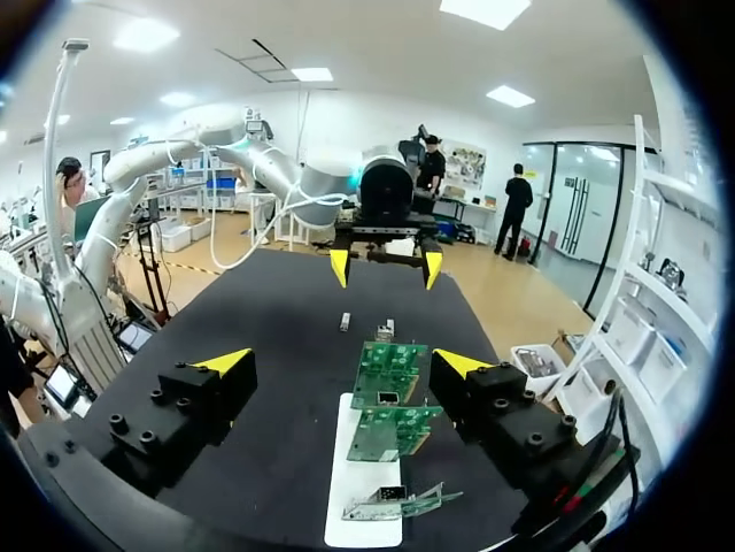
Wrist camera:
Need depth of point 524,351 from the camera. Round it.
about 1.2 metres
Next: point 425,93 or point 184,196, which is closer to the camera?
point 425,93
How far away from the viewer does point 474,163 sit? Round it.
about 3.8 metres
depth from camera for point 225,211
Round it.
about 4.3 metres
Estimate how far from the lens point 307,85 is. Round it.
about 3.3 metres
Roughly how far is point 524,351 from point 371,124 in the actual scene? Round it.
about 4.0 metres
